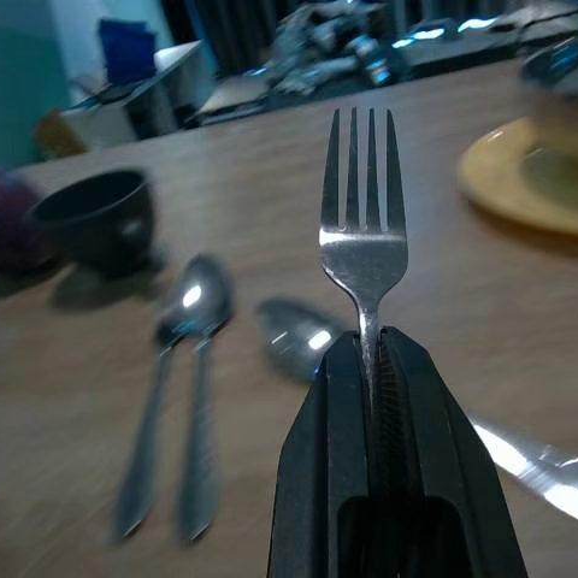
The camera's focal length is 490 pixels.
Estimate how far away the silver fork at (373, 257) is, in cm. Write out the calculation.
Physical span ≈ 2.2 cm
Edges: (320, 257), (406, 257)
Span in the image = 406 − 320 = 86 px
Distance = focal length × physical span / span in the image = 490 × 2.2 / 86 = 12.5 cm
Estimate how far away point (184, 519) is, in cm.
17.8
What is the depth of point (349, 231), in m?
0.13
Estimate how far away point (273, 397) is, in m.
0.22
